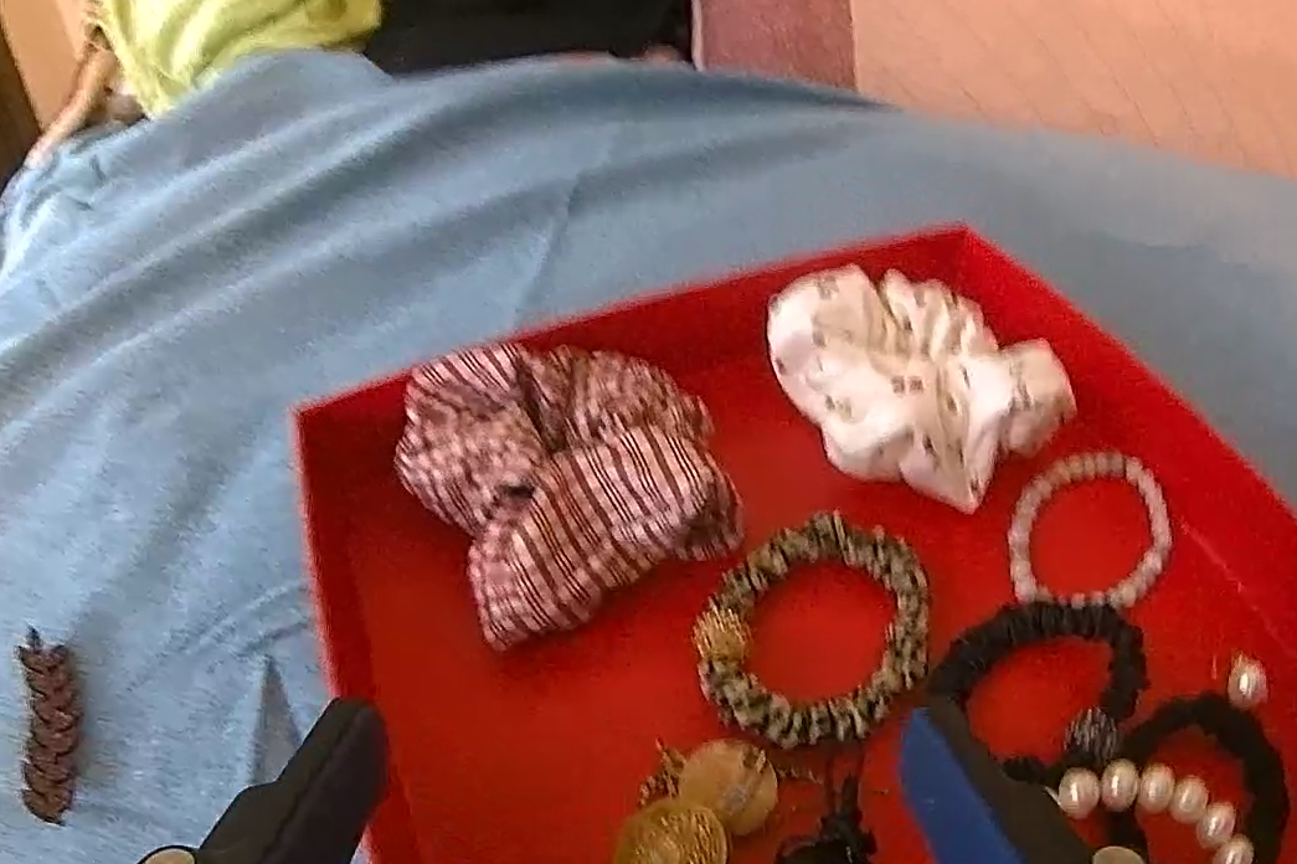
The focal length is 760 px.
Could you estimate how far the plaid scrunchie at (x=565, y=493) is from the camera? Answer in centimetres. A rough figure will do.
~18 cm

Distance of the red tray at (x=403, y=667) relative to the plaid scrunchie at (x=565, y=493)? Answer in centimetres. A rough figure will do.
~6 cm

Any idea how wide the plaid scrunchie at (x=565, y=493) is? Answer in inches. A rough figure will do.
~3 in

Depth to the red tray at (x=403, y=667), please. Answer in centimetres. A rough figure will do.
~18 cm

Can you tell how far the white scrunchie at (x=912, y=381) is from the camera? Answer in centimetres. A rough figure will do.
~19 cm

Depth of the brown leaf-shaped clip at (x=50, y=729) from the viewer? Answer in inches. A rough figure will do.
~6 in

